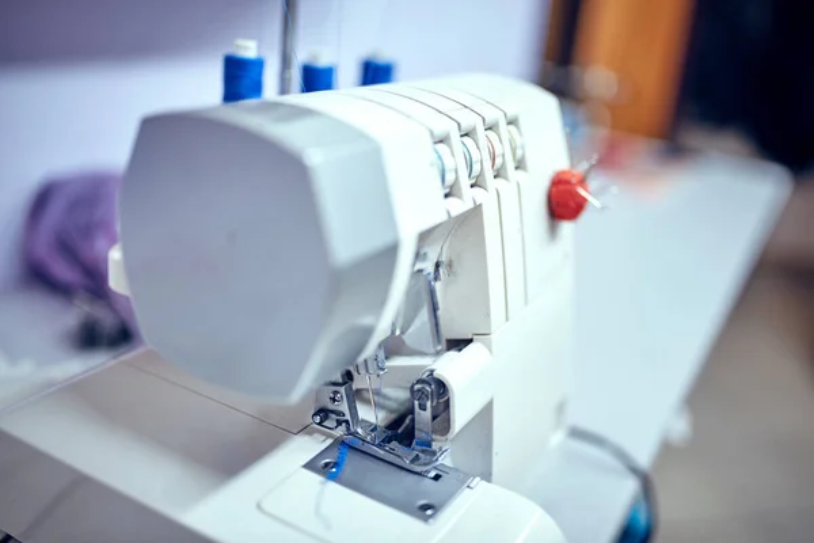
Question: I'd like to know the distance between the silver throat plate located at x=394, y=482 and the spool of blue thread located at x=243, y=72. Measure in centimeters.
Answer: About 23.6 cm, straight-line.

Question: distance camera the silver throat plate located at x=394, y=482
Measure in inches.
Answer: It's 23.2 in away.

